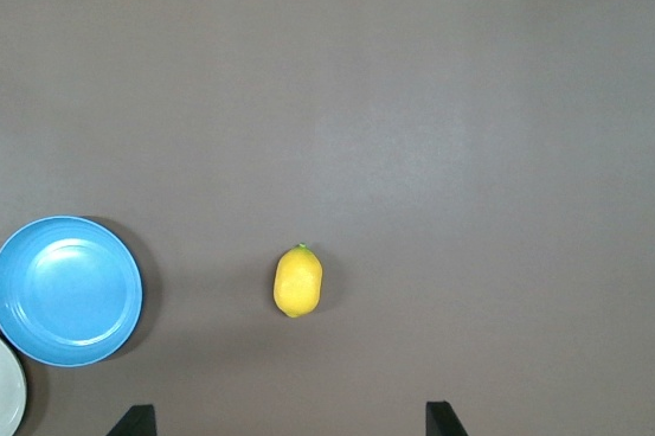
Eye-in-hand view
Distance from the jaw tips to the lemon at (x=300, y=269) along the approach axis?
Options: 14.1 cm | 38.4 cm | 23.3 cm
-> 38.4 cm
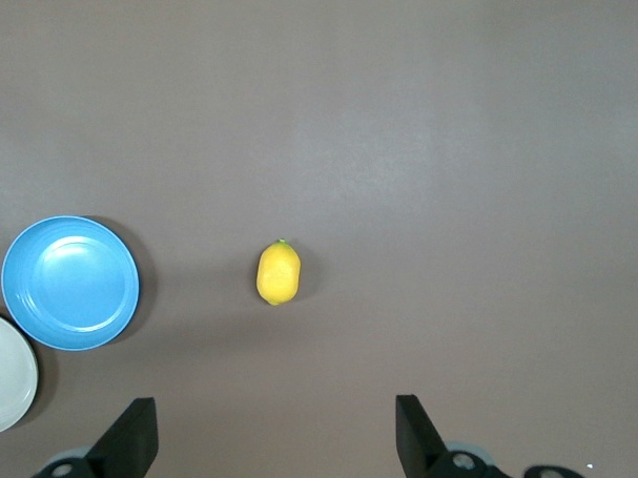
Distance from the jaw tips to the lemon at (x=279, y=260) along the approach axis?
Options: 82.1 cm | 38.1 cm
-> 38.1 cm
